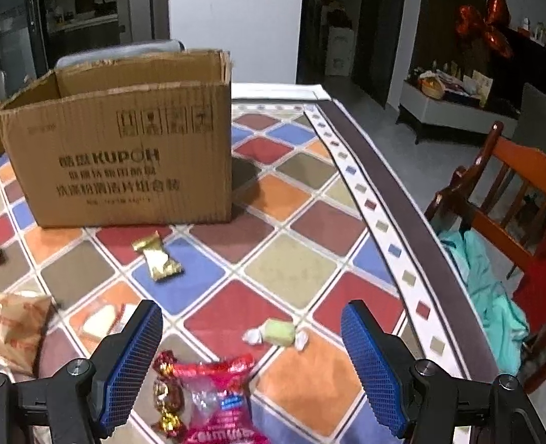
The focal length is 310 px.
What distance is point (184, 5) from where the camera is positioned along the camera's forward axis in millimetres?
1097

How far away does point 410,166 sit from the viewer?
1.930 metres

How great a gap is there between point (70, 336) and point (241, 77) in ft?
4.623

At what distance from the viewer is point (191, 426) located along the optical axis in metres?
0.165

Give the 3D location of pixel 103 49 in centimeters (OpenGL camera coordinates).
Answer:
(-43.7, 45.5, -64.3)

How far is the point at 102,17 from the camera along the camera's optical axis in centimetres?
244.9

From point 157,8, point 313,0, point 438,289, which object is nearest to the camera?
point 438,289

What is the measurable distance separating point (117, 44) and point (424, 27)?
2.986 meters

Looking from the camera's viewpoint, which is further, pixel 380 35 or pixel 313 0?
pixel 313 0

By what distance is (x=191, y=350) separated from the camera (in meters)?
0.222

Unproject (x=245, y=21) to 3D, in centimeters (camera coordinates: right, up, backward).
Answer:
(-11.0, 89.5, -119.6)

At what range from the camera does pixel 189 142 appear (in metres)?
0.254

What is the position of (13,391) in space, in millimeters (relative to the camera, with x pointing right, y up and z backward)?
(-67, -46, -52)

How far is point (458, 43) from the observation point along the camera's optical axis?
193.8 cm

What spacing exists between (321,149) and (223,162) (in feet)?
0.755

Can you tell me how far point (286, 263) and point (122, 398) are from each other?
23.4 centimetres

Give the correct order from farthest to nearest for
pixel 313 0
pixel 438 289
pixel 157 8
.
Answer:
1. pixel 313 0
2. pixel 157 8
3. pixel 438 289

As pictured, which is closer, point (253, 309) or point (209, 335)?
point (209, 335)

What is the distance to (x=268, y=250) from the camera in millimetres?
306

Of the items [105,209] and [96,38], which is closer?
[105,209]

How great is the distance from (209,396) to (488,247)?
1.703 metres

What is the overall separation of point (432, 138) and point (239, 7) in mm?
1847

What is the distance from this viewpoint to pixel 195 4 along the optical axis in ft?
3.626
